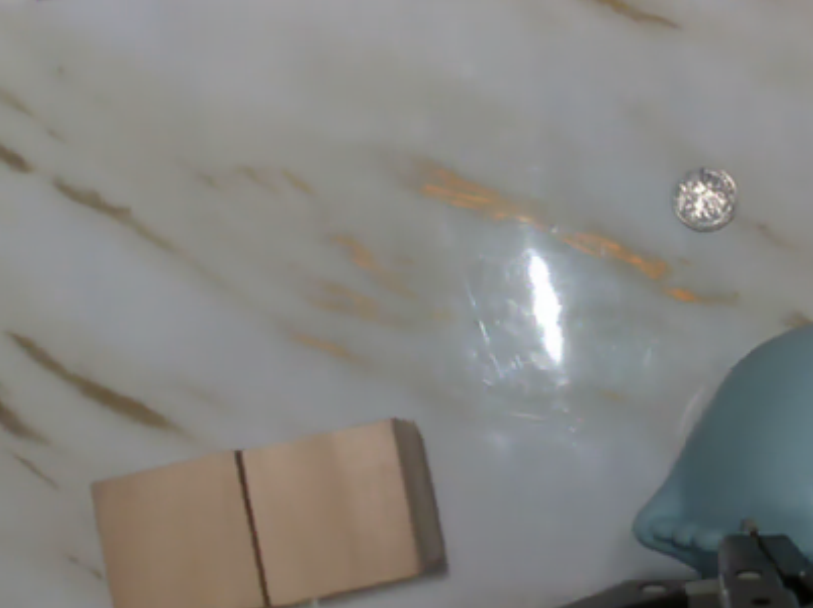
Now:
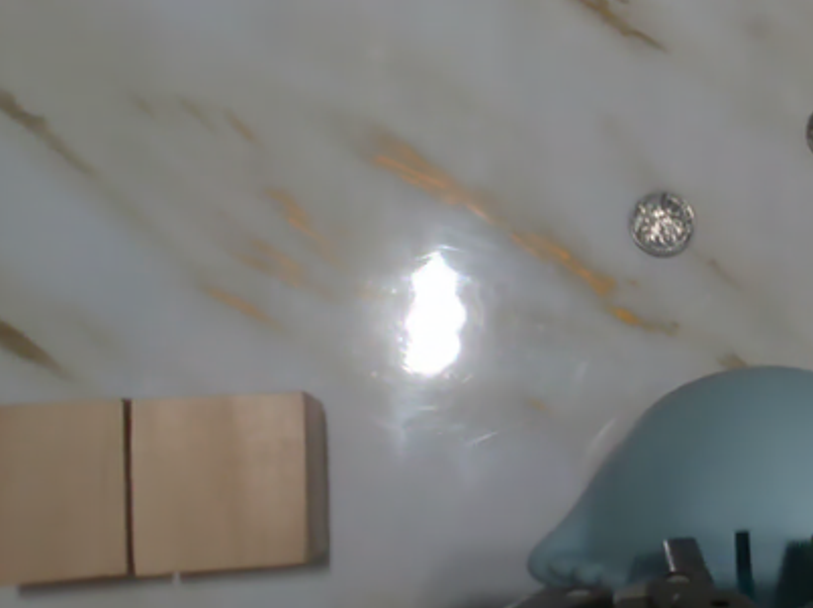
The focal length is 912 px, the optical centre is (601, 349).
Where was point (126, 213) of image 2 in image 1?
[213, 280]
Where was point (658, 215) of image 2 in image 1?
[699, 190]
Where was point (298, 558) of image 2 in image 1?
[413, 571]
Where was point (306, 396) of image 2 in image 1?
[396, 422]
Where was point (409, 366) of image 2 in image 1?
[488, 377]
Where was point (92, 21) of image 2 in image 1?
[152, 112]
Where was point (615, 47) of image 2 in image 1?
[632, 35]
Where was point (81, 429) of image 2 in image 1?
[204, 483]
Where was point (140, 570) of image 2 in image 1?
[275, 602]
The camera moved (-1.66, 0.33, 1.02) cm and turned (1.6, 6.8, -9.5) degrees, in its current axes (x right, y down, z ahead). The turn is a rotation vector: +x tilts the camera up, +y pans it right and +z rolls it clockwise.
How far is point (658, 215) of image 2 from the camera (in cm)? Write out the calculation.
In image 1: (699, 190)
Lens distortion: small
Corrected for the turn = (699, 190) rotated by (-1.6, -6.8, 9.5) degrees = (613, 226)
Shift in x = 613 - 658 = -45 px
Pixels from centre = 613 - 601 = 12 px
Depth = (focal length × move right - pixels from centre × move ahead) / shift = (912 × (-1.66) - 12 × 1.02) / (-45) = (-1513.92 - 12.24) / (-45) = -1526.16 / (-45) = 33.9 cm
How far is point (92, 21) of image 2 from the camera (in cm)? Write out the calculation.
In image 1: (152, 112)
Lens distortion: small
Corrected for the turn = (152, 112) rotated by (-1.6, -6.8, 9.5) degrees = (61, 40)
Shift in x = 61 - 92 = -31 px
Pixels from centre = 61 - 601 = -540 px
Depth = (focal length × move right - pixels from centre × move ahead) / shift = (912 × (-1.66) - (-540) × 1.02) / (-31) = (-1513.92 - (-550.8)) / (-31) = -963.12 / (-31) = 31.1 cm
